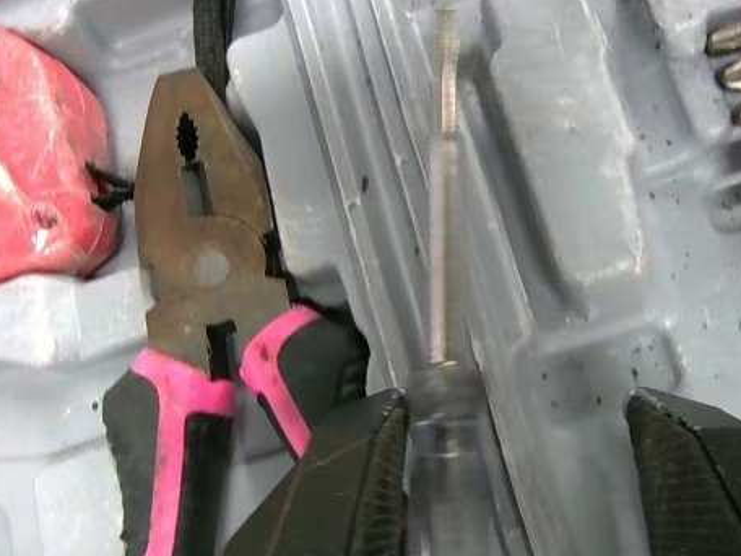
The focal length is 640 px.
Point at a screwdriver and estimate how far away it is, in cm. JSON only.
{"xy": [447, 392], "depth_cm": 9.8}
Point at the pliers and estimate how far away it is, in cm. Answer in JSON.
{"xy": [202, 194], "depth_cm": 12.3}
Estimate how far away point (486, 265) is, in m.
0.113
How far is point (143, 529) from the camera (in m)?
0.112
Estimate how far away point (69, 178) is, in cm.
12.6
